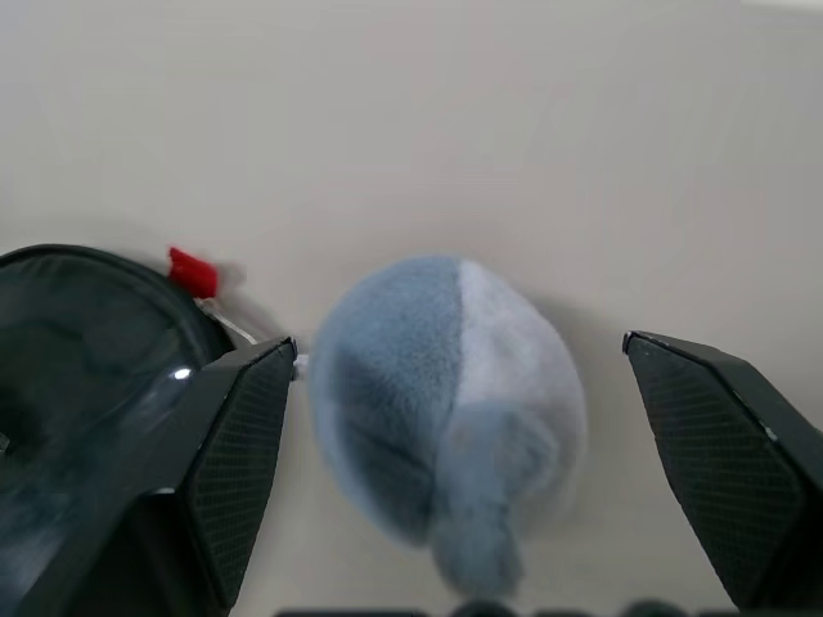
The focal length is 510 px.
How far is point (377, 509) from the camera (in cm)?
9.7
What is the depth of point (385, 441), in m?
0.10
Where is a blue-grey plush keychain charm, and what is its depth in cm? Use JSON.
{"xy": [446, 391], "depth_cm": 9.8}
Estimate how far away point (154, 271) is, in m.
0.17
